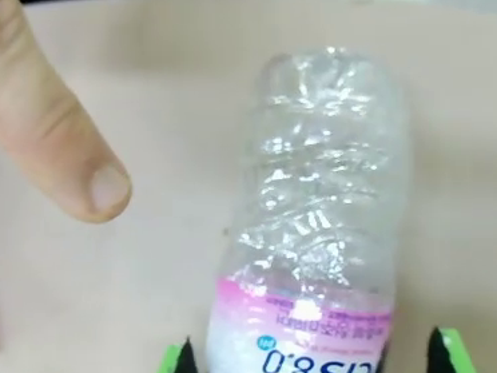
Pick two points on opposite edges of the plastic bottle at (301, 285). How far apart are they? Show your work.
Actual span ≈ 5.1 cm
Edge pixels: (219, 270), (393, 303)
Apparent span = sqrt((393 - 219)^2 + (303 - 270)^2) = 177 px
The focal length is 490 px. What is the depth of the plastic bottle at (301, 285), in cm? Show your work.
Depth = focal length * actual span / apparent span = 490 * 5.1 / 177 = 14.1 cm
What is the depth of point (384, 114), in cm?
13.2
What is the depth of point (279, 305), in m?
0.126
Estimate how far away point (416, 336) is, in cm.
17.1
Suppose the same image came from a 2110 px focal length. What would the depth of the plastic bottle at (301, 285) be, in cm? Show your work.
Depth = focal length * actual span / apparent span = 2110 * 5.1 / 177 = 60.8 cm
